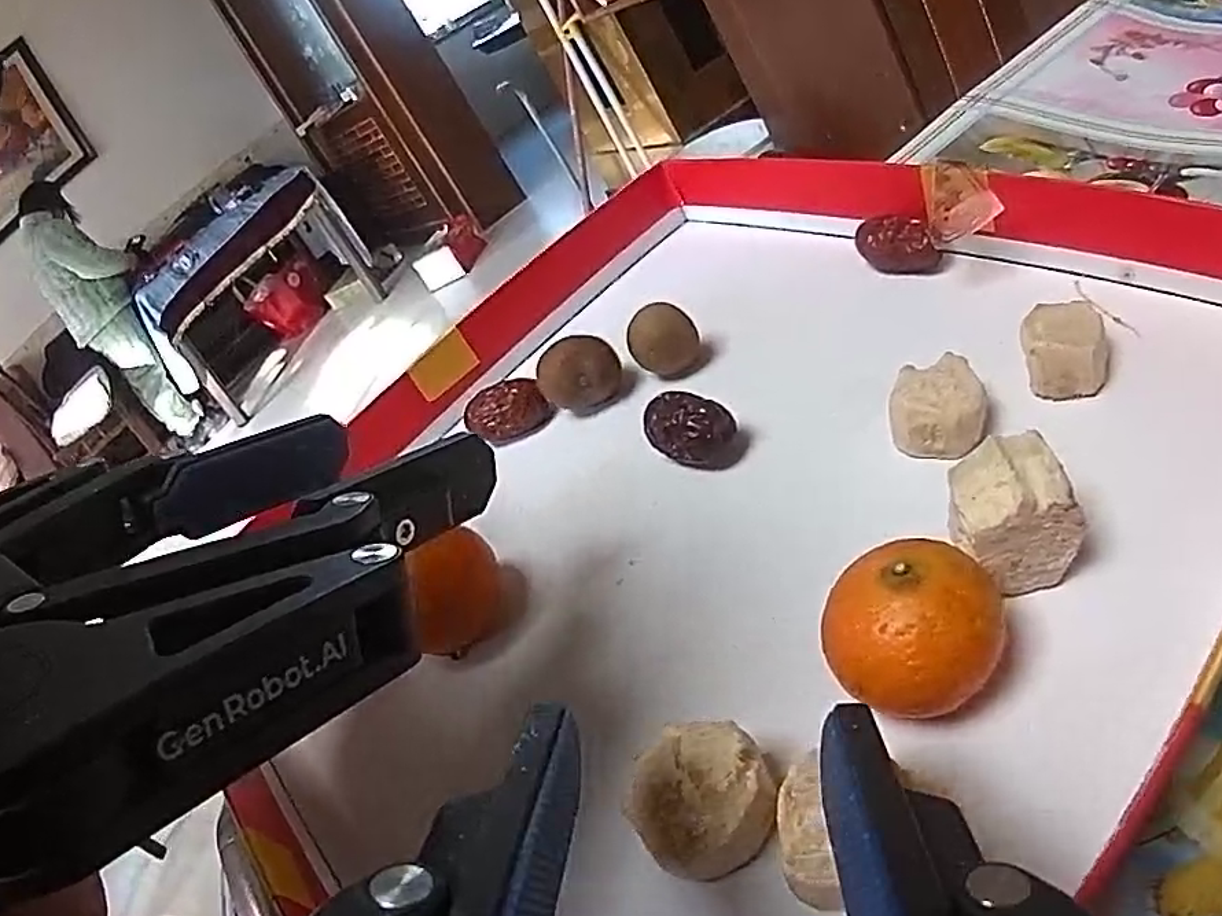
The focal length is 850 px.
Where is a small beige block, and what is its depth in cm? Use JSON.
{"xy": [941, 404], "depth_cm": 18.7}
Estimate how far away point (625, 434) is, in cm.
24.9
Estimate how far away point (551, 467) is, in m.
0.25
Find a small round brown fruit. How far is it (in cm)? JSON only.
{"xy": [582, 374], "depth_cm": 25.2}
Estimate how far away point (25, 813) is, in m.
0.07
